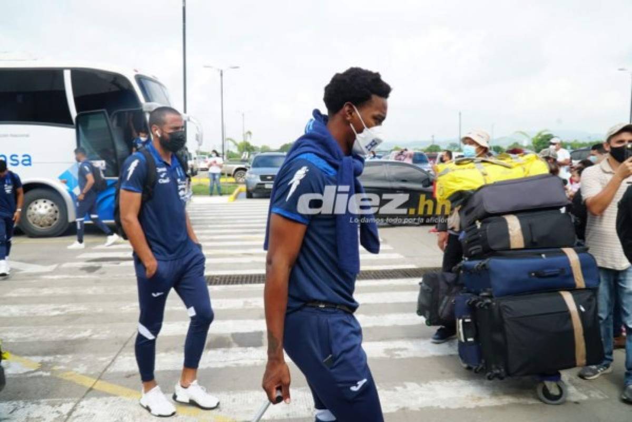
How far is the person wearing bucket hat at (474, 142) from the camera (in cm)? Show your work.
Endpoints: (462, 144), (489, 144)
Physical span ≈ 25.3 cm
Span in the image = 489 − 462 = 27 px
Focal length ≈ 540 px
Distance from the camera = focal length × physical span ÷ span in the image = 540 × 25.3 ÷ 27 = 506.0 cm
